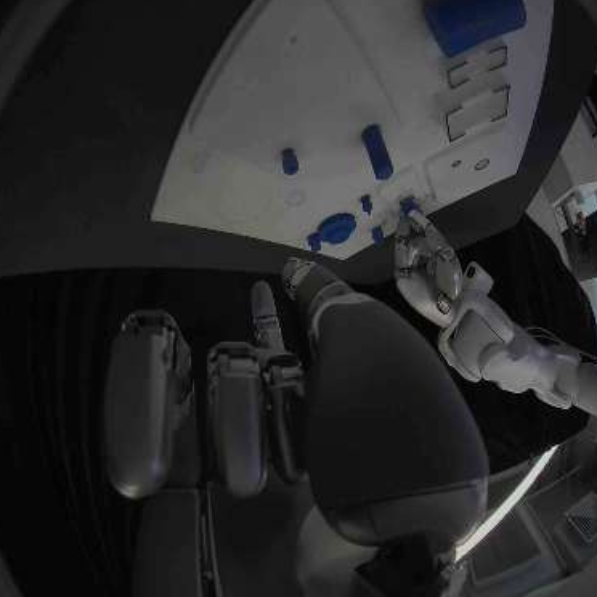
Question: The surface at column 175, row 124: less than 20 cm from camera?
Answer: Yes.

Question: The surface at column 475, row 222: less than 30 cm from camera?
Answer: No.

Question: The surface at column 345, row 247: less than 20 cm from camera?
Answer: No.

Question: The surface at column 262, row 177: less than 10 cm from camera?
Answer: No.

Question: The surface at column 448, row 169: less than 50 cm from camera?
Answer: Yes.

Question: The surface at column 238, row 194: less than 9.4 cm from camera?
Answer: No.

